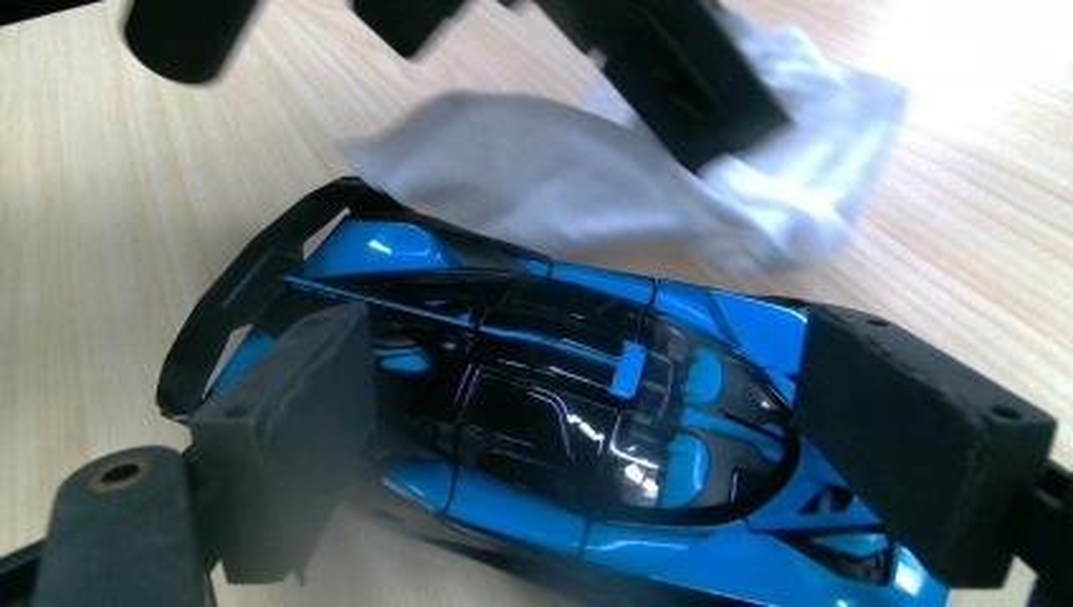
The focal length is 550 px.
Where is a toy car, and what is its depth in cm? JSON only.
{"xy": [590, 443], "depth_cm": 9.6}
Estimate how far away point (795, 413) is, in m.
0.090
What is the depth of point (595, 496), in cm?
9.4
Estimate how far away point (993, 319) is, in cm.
13.9
